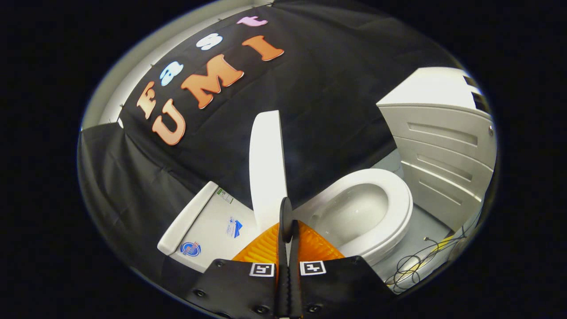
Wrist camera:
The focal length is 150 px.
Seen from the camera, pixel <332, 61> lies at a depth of 78.0 cm.
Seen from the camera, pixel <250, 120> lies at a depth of 90.3 cm.
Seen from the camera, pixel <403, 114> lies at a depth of 27.0 cm.
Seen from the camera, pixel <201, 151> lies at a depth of 93.9 cm.
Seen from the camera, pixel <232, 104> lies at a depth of 84.0 cm.
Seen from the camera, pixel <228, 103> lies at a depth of 83.3 cm.
